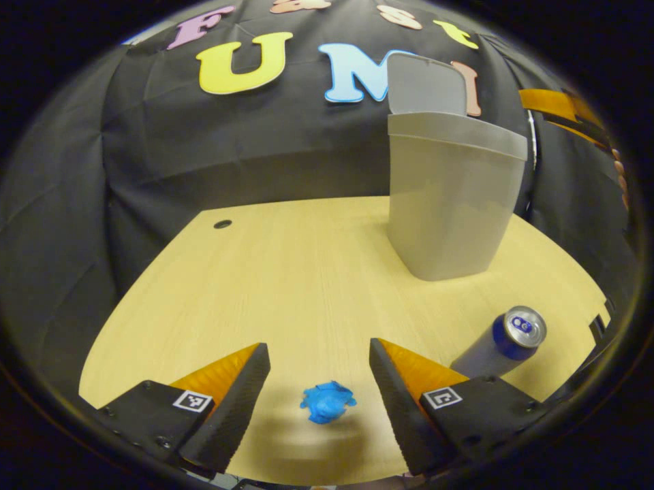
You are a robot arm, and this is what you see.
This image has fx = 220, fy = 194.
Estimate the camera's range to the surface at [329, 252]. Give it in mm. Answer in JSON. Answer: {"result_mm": 435}
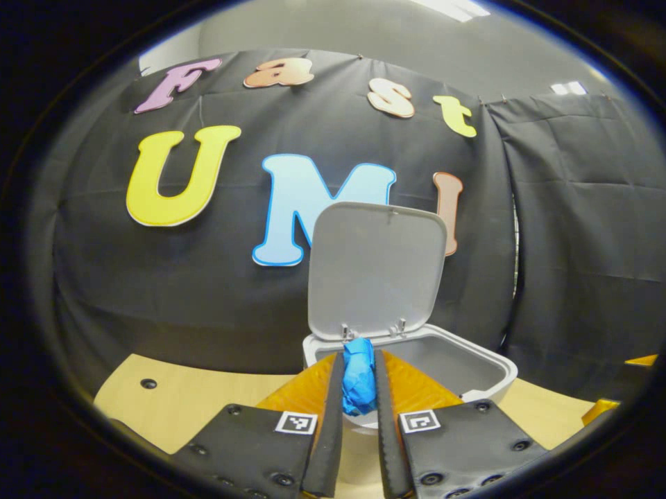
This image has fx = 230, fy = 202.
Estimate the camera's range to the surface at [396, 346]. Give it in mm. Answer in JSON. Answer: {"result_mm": 313}
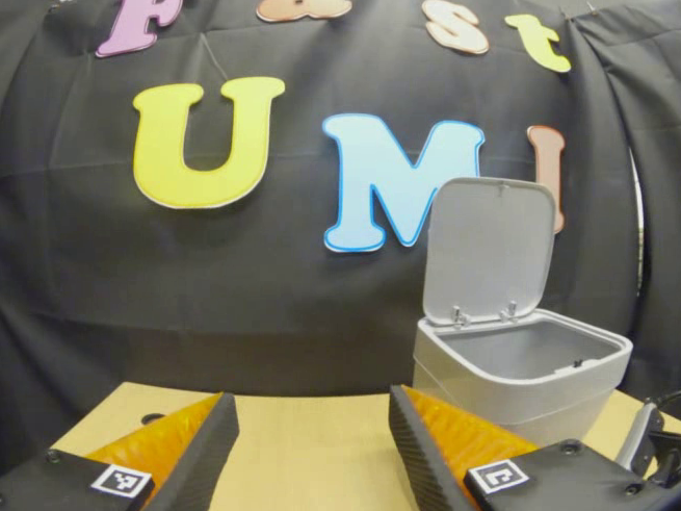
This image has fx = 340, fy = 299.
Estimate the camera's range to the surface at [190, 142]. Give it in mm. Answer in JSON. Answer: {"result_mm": 623}
